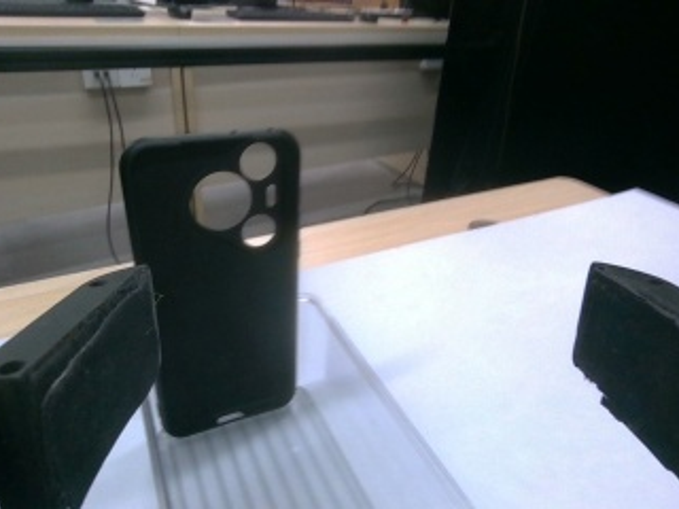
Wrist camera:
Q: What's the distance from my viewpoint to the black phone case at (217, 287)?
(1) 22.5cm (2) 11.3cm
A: (1)
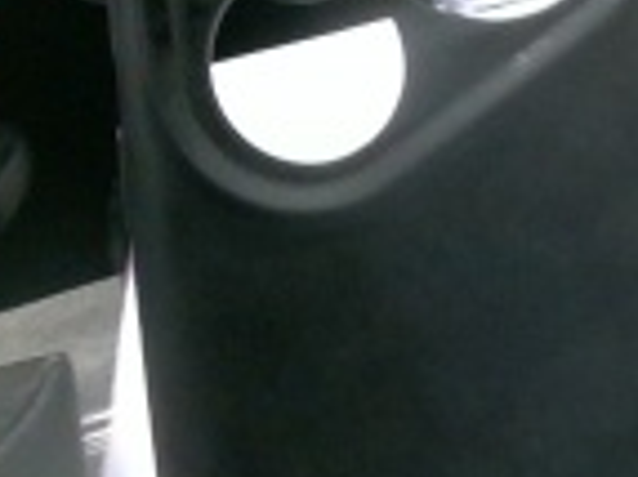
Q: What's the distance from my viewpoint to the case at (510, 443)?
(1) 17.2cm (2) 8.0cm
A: (2)
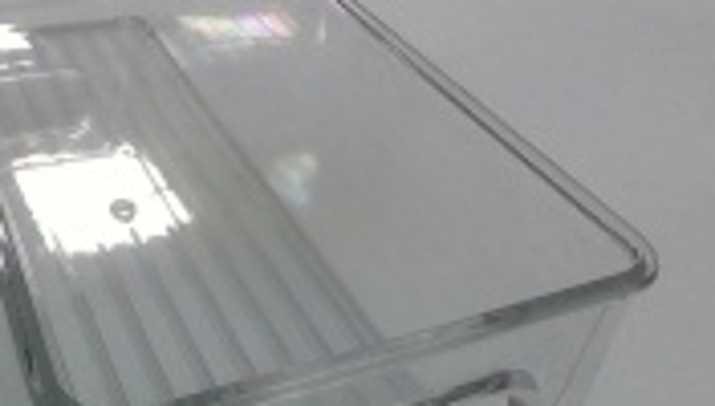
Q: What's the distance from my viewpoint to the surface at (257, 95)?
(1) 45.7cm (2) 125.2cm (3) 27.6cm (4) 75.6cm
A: (3)
